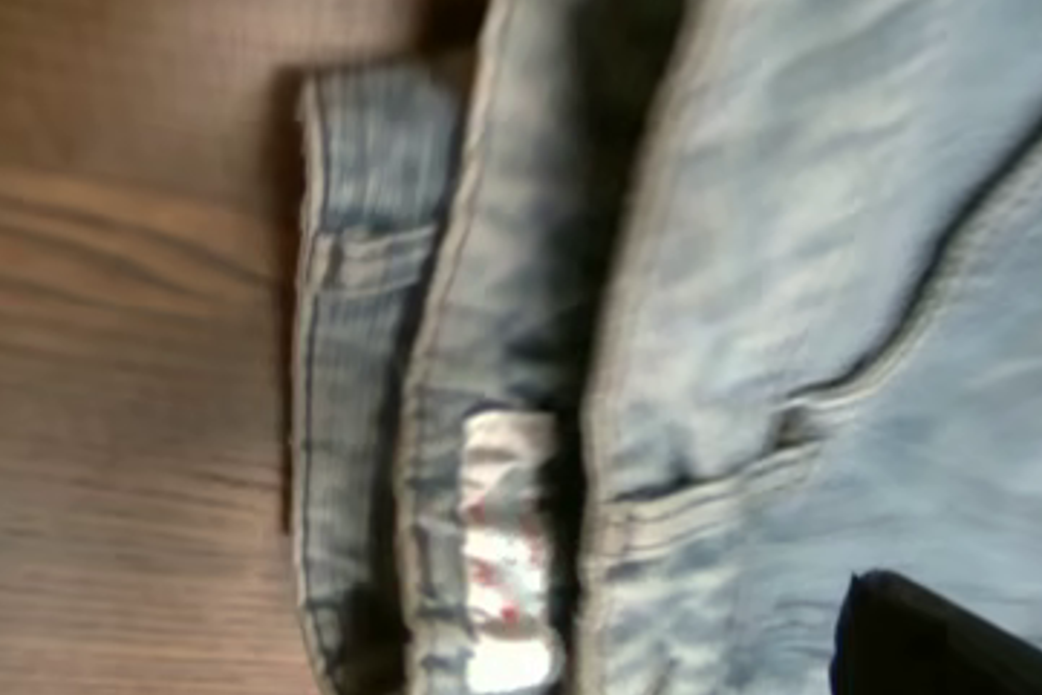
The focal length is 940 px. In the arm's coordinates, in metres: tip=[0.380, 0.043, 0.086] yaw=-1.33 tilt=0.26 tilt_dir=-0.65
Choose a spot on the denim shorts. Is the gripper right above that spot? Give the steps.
Denim shorts: at (1011, 330)
Spot straight below the gripper: (296, 323)
Gap right in the image ≈ 0.167 m
Gap up in the image ≈ -0.013 m
Image right, in the arm's axes = (cos(yaw), sin(yaw)) = (cos(-1.33), sin(-1.33)) = (0.238, -0.971)
Image up, in the arm's axes = (-sin(yaw), cos(yaw)) = (0.971, 0.238)
Move = gap right * image right + gap up * image up = 0.167 * (0.238, -0.971) + (-0.013) * (0.971, 0.238) = (0.027, -0.165) m
Goal = tip + move = (0.380, 0.043) + (0.027, -0.165) = (0.407, -0.122) m
Length of the move = sqrt(0.027^2 + (-0.165)^2) = 0.167 m
Lined up (within 0.02 m)? 0.167 >= 0.02, so no
